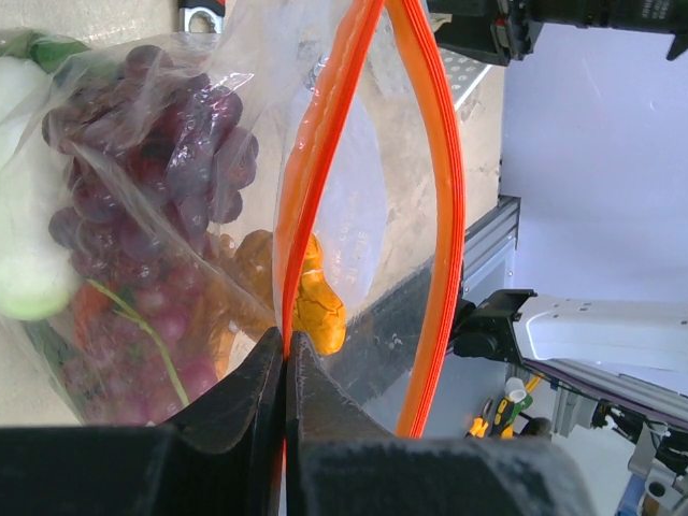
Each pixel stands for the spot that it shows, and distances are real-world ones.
Please estimate how far the point at [599, 269] lies from the point at [677, 245]. Roughly is fine. 11 centimetres
Please estimate how far the point at [636, 140] lies from the point at [234, 391]. Roughly is fine. 73 centimetres
Please estimate how far the point at [633, 274] lies from the point at [624, 201]. Roughly is fine. 12 centimetres
camera to the point at [214, 431] longer than camera to the point at [633, 274]? Write 1 for yes and 0 for no. 0
Depth order question: does the point at [677, 245] come after the point at [234, 391] going away from the camera? Write 1 for yes and 0 for no. 1
